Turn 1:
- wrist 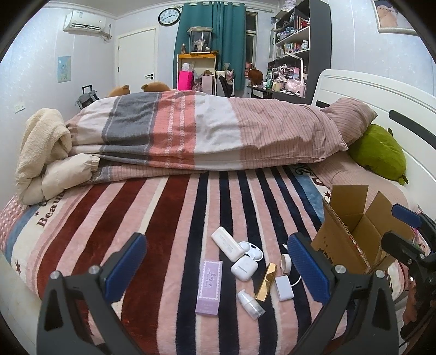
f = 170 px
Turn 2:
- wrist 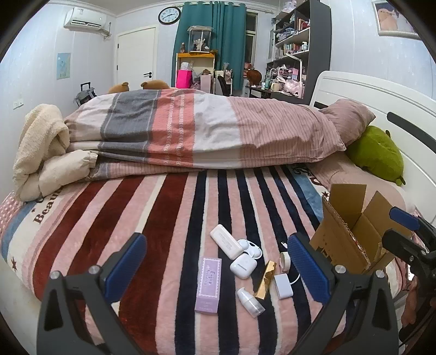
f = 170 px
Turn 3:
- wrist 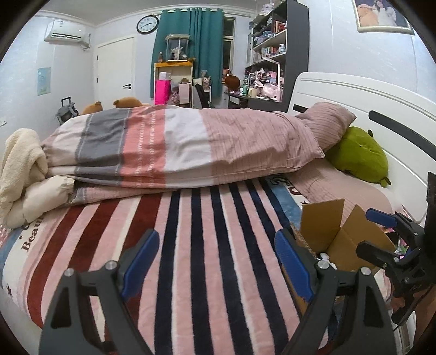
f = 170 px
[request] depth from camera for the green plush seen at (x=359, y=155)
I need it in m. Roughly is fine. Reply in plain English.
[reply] Close to 0.50 meters.
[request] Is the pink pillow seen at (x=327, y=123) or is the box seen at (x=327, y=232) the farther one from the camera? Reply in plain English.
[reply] The pink pillow sits farther back.
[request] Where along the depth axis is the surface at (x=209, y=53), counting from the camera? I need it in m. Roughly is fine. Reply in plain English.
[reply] Its depth is about 2.12 meters.
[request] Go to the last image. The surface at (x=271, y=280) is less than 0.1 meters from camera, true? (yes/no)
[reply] No.
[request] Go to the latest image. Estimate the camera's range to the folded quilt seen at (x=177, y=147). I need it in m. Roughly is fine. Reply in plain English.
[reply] It's about 0.55 meters away.
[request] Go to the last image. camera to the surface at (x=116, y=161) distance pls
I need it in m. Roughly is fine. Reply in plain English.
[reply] The surface at (x=116, y=161) sits about 0.49 meters away.
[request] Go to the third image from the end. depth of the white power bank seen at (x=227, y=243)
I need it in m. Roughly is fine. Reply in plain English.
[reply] Approximately 0.34 meters.
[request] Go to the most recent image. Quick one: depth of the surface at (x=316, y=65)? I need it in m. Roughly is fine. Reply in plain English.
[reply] Its depth is about 1.02 meters.
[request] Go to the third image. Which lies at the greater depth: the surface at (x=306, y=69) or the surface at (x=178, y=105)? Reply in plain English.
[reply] The surface at (x=178, y=105).
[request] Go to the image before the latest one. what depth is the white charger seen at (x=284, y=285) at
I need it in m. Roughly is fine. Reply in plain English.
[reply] The camera is 0.26 meters from the white charger seen at (x=284, y=285).
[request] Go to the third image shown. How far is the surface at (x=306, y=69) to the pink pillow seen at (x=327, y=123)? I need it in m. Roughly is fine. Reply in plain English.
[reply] Around 1.11 meters.
